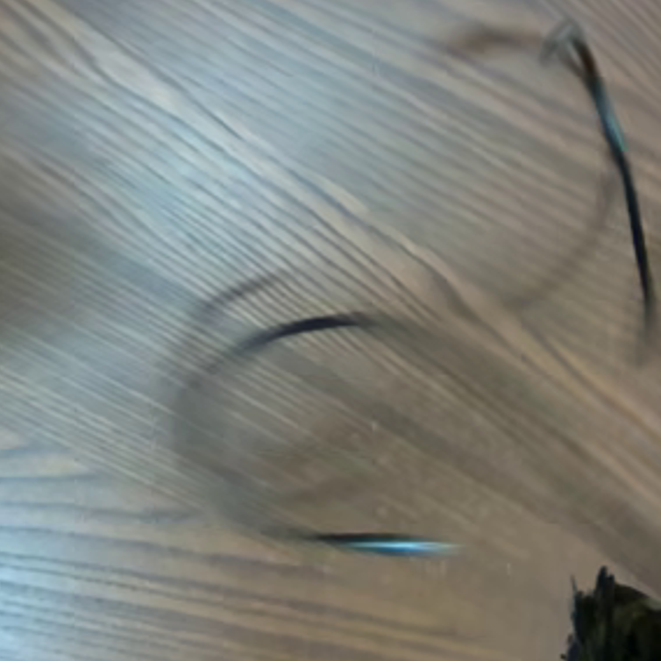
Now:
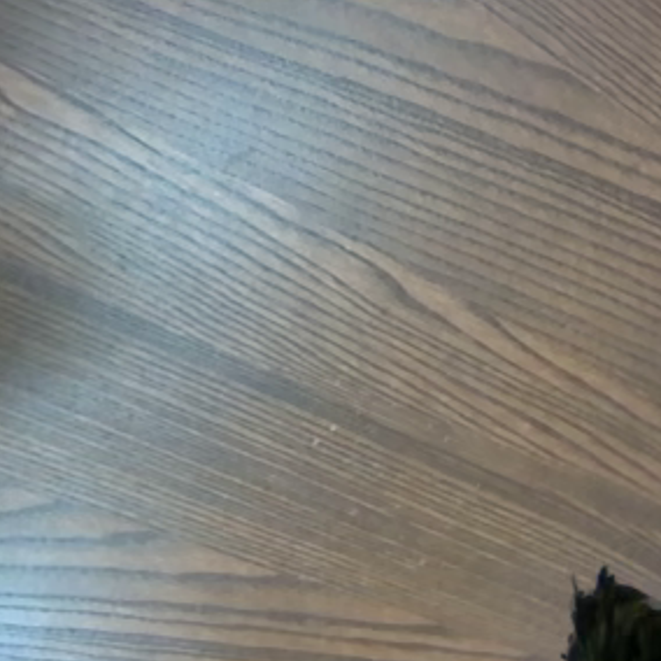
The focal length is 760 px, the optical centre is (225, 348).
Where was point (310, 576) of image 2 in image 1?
[335, 569]
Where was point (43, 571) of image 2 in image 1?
[77, 539]
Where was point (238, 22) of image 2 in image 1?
[331, 14]
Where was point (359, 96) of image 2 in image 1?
[439, 101]
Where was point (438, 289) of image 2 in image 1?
[492, 300]
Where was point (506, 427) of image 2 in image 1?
[540, 442]
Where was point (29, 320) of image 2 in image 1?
[93, 290]
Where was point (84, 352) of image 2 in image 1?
[143, 327]
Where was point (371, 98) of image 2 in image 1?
[450, 104]
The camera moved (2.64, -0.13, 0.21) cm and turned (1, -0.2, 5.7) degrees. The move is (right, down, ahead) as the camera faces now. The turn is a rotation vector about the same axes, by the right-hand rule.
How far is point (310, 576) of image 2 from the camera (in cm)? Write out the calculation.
Same point in image 1: (335, 569)
Lens distortion: small
Corrected for the turn = (335, 569) rotated by (-1, 0.2, -5.7) degrees = (360, 571)
Shift in x = 360 − 310 = 50 px
Pixels from centre = 360 − 225 = 135 px
Depth = (focal length × move right − pixels from centre × move ahead) / shift = (760 × 2.64 − 135 × 0.21) / 50 = (2006.4 − 28.35) / 50 = 1978.05 / 50 = 39.6 cm
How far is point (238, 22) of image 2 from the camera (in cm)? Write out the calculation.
Same point in image 1: (331, 14)
Lens distortion: small
Corrected for the turn = (331, 14) rotated by (-1, 0.2, -5.7) degrees = (300, 21)
Shift in x = 300 − 238 = 62 px
Pixels from centre = 300 − 225 = 75 px
Depth = (focal length × move right − pixels from centre × move ahead) / shift = (760 × 2.64 − 75 × 0.21) / 62 = (2006.4 − 15.75) / 62 = 1990.65 / 62 = 32.1 cm
